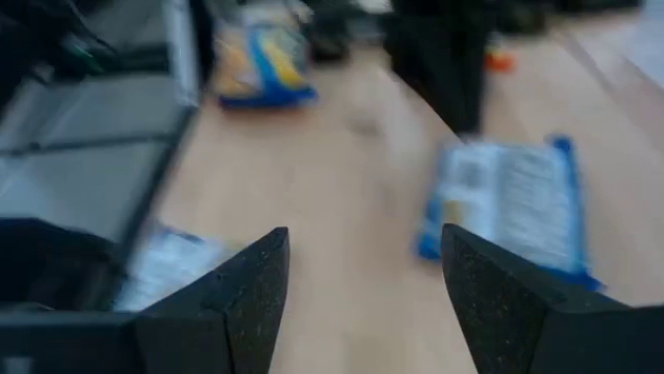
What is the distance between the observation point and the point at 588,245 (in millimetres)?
249

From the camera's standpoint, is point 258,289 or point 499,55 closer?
point 258,289

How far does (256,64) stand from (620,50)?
425 mm

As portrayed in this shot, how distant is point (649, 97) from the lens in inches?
13.36

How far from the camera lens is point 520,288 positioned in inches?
2.70

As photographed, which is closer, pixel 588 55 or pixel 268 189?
pixel 268 189

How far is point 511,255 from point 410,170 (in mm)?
245

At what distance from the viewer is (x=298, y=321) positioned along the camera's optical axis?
9.60 inches

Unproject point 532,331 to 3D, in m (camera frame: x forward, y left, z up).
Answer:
(0.065, -0.039, -0.028)

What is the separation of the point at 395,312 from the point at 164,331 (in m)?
0.220

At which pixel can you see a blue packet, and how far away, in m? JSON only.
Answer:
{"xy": [511, 210], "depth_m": 0.245}

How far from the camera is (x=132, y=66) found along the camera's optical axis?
531mm

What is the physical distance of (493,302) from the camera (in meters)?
0.078

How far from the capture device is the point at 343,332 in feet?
0.768

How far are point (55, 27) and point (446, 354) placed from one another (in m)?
0.652

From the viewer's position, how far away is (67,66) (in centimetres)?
53.2

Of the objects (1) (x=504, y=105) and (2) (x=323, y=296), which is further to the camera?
(1) (x=504, y=105)

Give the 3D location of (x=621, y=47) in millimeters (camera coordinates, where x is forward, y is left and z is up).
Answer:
(399, -341, 163)
